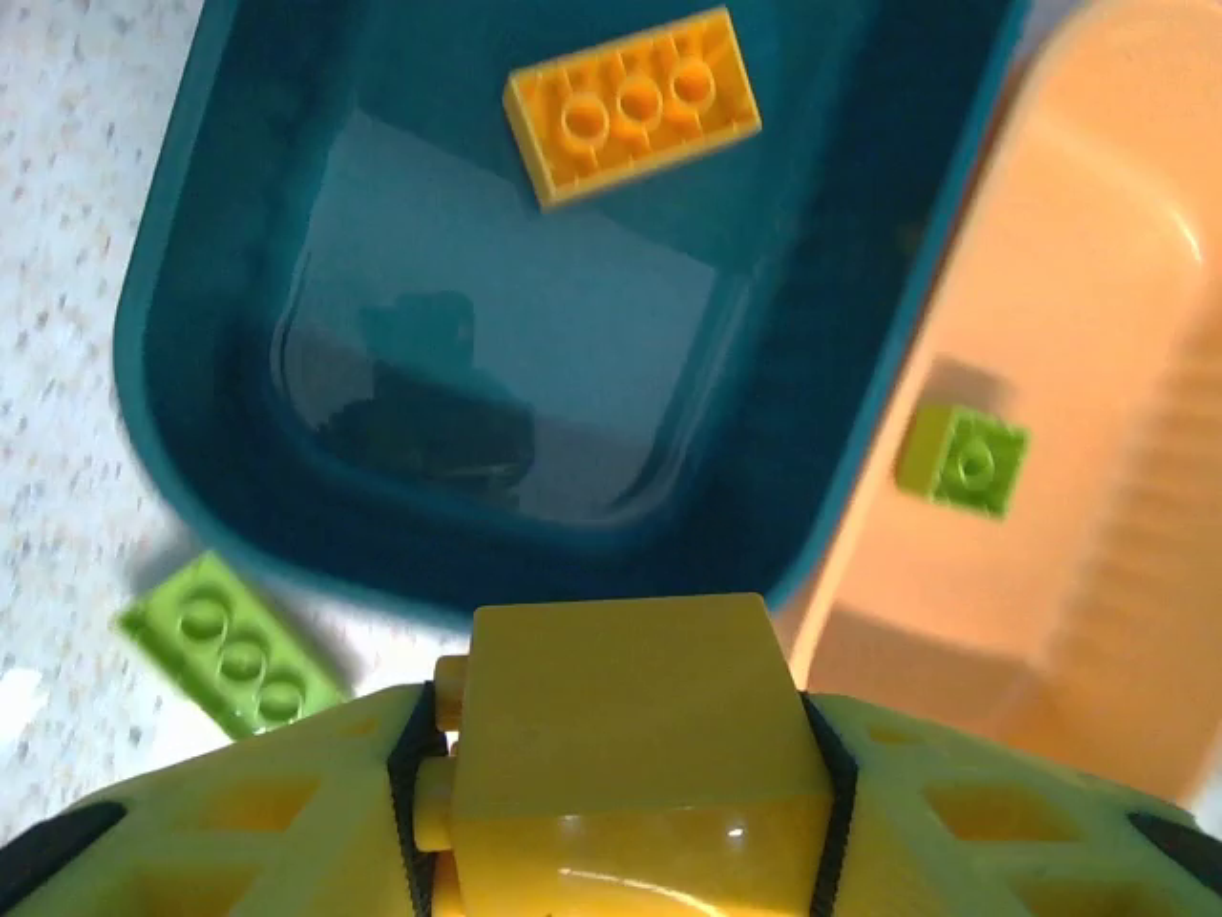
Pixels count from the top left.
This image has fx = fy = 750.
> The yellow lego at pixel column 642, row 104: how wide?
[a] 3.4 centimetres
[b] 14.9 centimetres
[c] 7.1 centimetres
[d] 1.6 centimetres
a
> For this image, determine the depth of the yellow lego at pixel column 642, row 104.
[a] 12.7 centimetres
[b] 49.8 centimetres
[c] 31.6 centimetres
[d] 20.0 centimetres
d
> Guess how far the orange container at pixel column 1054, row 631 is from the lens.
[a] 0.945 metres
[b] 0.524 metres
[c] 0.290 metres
c
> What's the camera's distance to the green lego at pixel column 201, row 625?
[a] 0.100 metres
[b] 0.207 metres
b
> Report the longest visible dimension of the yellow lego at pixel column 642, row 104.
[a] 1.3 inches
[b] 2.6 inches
b
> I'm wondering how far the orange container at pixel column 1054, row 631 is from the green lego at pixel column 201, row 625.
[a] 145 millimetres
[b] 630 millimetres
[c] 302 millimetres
c
